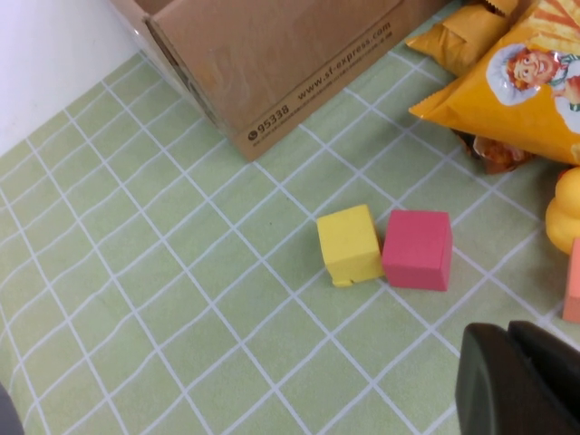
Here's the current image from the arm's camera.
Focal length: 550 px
deeper of point (294, 325) and point (355, 47):
point (355, 47)
camera-to-point (165, 36) distance (centimeters):
32.9
estimated depth of point (144, 87) (centimeters):
54.6
